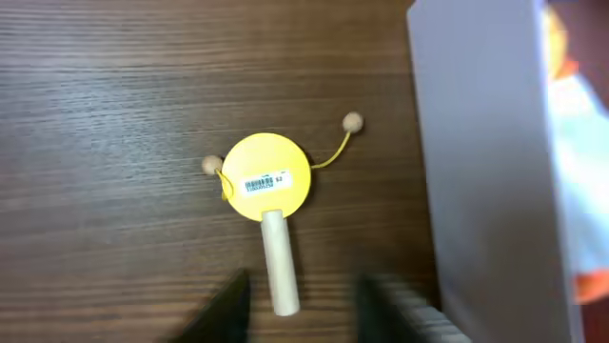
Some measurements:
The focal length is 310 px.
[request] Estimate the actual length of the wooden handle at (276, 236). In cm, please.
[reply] 6 cm
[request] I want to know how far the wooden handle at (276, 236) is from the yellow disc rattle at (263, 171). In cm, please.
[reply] 4 cm
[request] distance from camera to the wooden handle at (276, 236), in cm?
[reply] 17 cm
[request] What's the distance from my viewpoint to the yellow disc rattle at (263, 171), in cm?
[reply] 17 cm
